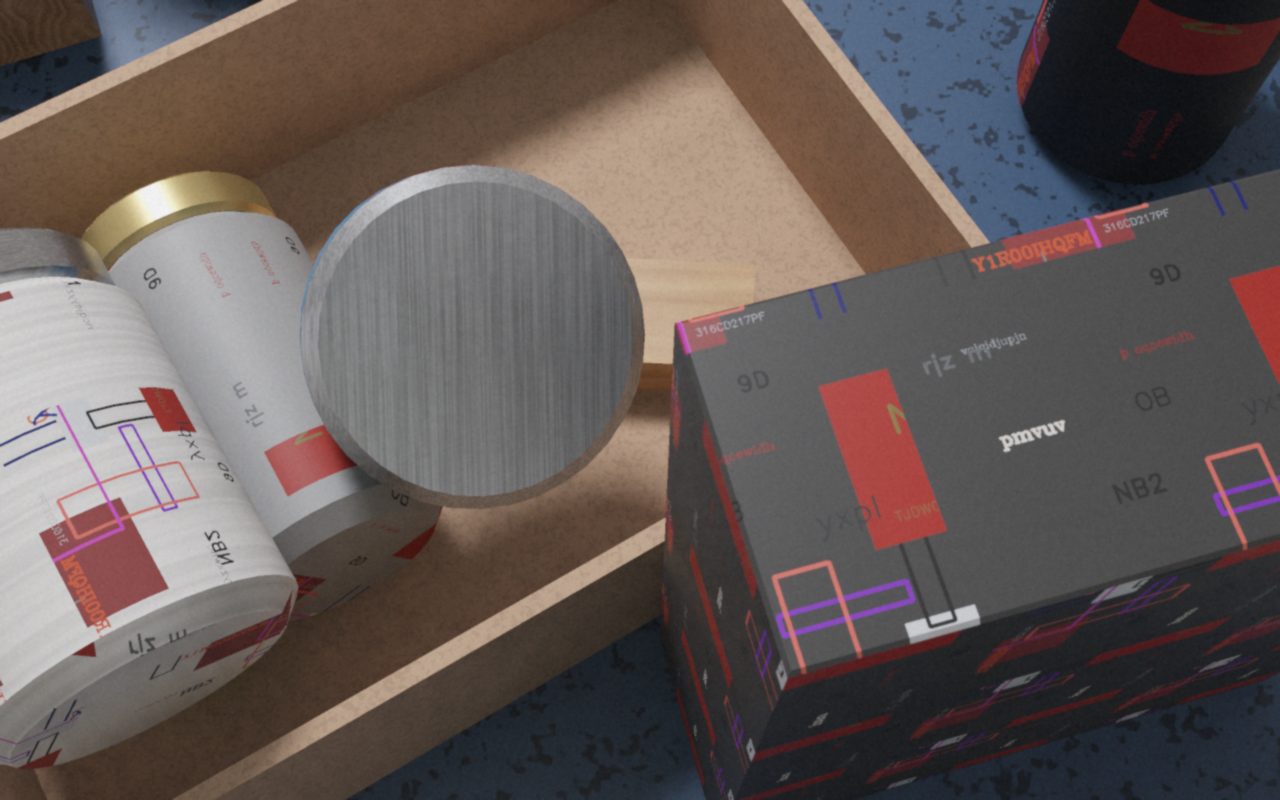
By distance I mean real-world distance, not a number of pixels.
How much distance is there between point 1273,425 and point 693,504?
99 millimetres

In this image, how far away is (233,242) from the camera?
415 millimetres

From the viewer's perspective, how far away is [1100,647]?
275 millimetres

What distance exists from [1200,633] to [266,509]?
22.6 centimetres

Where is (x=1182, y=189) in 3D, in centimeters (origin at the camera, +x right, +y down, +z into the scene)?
(18.0, -7.0, 49.6)

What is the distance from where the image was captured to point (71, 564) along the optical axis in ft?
1.04

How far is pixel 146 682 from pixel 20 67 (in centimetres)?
27.2

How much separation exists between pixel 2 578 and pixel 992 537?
21.0 centimetres

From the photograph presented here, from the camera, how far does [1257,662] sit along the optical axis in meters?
0.38

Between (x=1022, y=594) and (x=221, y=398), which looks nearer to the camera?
(x=1022, y=594)

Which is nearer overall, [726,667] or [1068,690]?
[726,667]

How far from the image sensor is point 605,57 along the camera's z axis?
1.682 ft

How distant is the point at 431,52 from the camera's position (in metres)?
0.49

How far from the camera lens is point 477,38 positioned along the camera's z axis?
497 mm

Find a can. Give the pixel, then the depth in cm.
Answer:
(472, 336), 36.3 cm

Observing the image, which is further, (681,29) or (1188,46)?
(681,29)

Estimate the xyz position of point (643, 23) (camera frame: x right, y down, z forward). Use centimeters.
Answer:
(0.1, -13.1, 51.8)

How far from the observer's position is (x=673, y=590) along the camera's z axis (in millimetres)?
354
